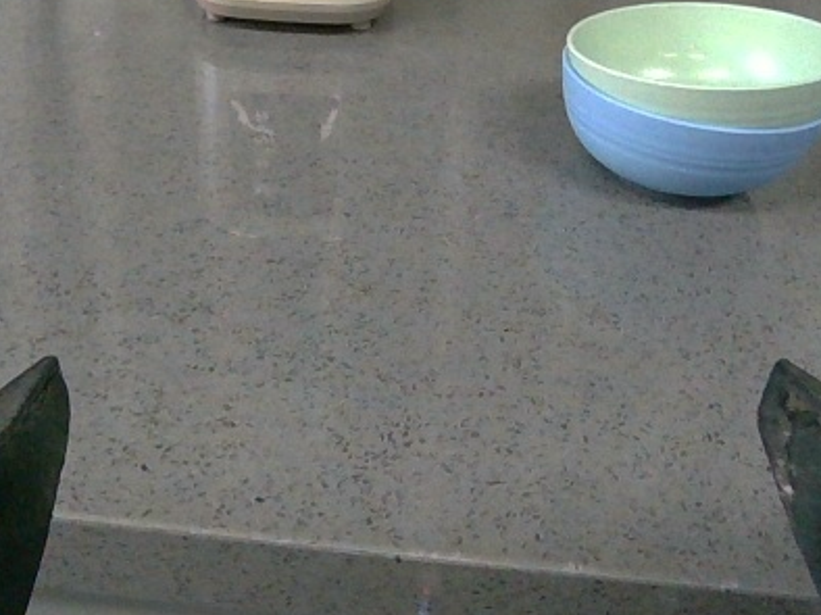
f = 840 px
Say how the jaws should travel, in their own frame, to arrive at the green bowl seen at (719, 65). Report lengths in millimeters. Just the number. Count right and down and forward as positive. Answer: (210, 90, 364)
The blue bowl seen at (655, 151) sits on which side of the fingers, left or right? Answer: right
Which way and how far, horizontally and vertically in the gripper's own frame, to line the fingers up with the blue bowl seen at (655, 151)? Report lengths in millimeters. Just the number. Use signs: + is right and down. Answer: (146, 101)
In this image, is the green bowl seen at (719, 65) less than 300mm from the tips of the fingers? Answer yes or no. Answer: no
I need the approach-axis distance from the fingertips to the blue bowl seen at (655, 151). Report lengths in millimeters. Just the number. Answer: 278
